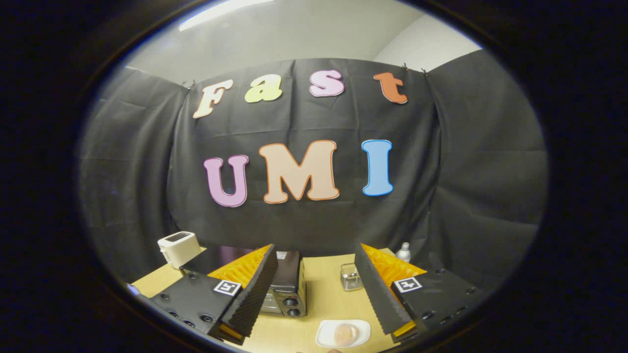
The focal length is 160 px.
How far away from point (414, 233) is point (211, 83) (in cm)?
175.7

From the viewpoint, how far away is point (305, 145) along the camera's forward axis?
716mm

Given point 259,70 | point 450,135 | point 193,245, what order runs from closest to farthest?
point 193,245 → point 450,135 → point 259,70

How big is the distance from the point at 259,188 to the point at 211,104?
0.720m

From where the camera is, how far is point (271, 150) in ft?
2.348

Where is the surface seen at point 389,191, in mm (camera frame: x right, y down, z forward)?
(347, 48, 731)

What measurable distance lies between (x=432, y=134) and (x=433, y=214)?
20.65 inches

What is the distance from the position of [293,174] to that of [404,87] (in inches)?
34.63

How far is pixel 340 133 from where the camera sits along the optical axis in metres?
0.714

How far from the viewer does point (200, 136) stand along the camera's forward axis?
2.399 ft

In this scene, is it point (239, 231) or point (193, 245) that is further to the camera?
point (239, 231)

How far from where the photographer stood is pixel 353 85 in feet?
2.294

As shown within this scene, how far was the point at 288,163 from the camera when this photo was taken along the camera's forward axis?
71.7 cm

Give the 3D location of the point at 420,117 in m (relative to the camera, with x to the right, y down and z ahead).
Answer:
(0.578, -0.421, 0.700)

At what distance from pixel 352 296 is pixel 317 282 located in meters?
0.168

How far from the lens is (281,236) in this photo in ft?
2.459

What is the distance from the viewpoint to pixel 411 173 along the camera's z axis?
0.715 m

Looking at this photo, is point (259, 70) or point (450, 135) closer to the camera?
point (450, 135)

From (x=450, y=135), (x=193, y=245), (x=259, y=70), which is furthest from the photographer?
(x=259, y=70)

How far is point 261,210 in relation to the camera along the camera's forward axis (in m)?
0.741

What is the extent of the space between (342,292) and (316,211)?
0.436 meters

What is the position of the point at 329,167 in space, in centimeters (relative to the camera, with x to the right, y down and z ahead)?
(5.1, -8.0, 72.2)

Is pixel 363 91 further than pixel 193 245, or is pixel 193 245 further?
pixel 363 91
